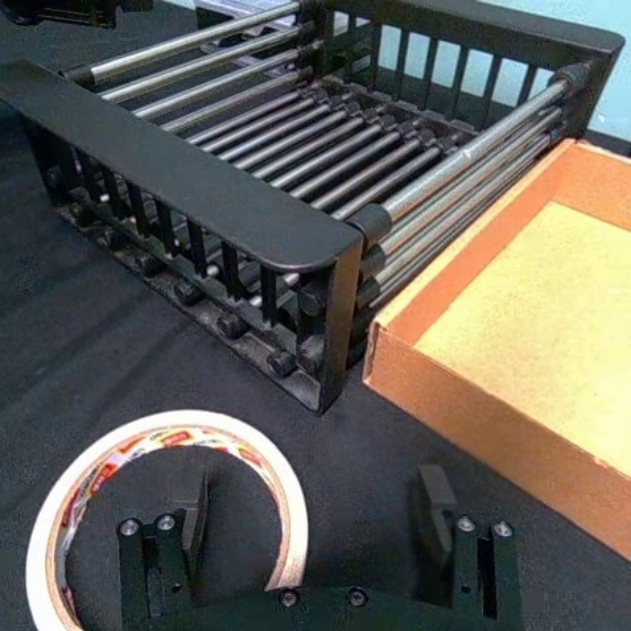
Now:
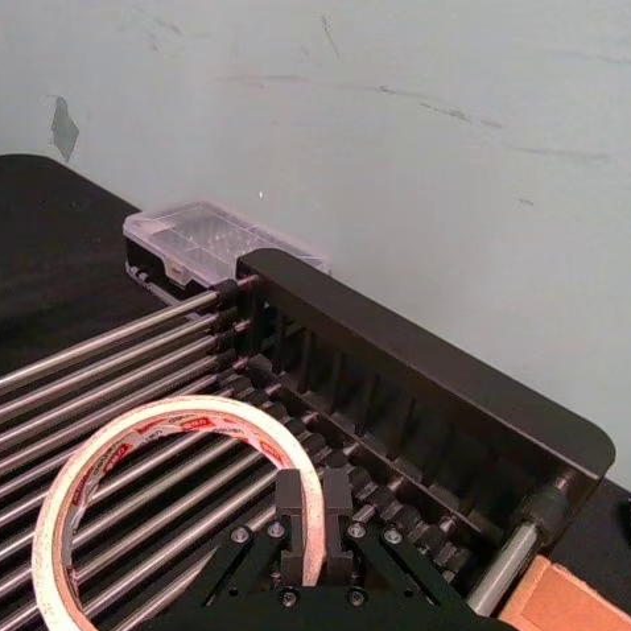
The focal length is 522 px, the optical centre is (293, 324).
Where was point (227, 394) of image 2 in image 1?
[307, 104]
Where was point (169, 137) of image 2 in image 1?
out of view
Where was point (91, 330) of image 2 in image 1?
[184, 83]
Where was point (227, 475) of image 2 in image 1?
[324, 139]
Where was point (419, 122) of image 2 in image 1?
out of view
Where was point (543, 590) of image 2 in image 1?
[568, 168]
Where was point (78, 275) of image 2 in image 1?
hidden
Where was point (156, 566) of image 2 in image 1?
[287, 181]
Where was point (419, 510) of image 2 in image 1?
hidden
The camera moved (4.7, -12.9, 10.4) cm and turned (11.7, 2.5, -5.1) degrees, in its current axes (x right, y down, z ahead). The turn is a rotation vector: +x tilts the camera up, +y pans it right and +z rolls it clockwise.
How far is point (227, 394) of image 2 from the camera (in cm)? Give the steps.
In image 1: (307, 104)
Lens distortion: small
Without the rotation = (307, 104) rotated by (-11.7, -2.5, 5.1) degrees = (298, 222)
Shift in y = 222 − 394 = -172 px
Pixels from centre = 222 − 324 = -102 px
Depth = (focal length × move down − pixels from centre × move ahead) / shift = (522 × (-12.9) − (-102) × 10.4) / (-172) = (-6733.8 − (-1060.8)) / (-172) = -5673 / (-172) = 33.0 cm
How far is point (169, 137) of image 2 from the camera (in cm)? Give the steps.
In image 1: out of view, so can't triangulate
Depth ≈ 49.6 cm
